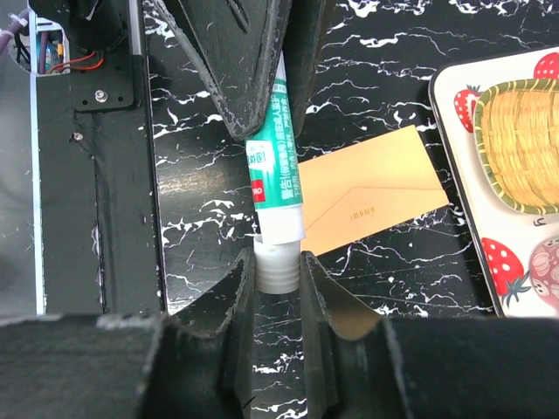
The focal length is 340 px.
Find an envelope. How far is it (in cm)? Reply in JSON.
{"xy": [363, 188], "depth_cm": 41.4}
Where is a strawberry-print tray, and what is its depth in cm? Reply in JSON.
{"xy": [517, 243], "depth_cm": 41.9}
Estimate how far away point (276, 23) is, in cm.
10.9
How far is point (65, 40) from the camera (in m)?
0.412
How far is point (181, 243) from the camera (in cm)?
38.6
